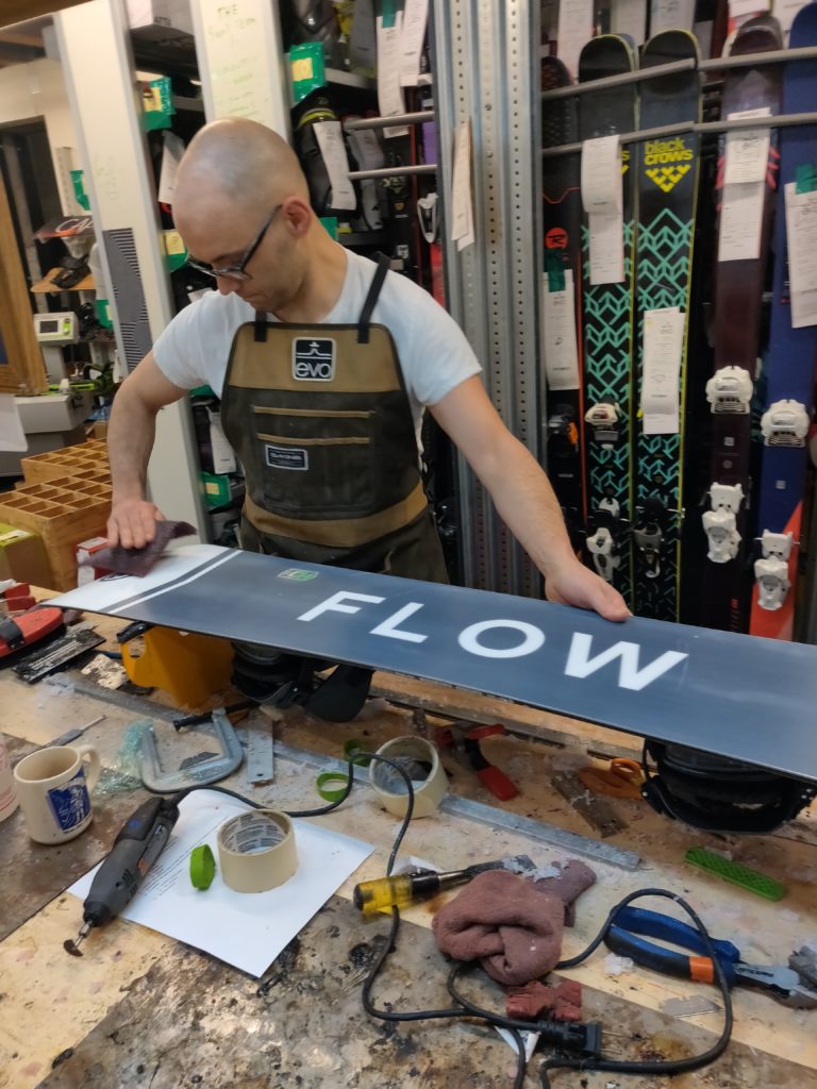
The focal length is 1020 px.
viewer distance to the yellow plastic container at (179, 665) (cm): 143
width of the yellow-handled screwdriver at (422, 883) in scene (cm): 3
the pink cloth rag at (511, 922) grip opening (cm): 12
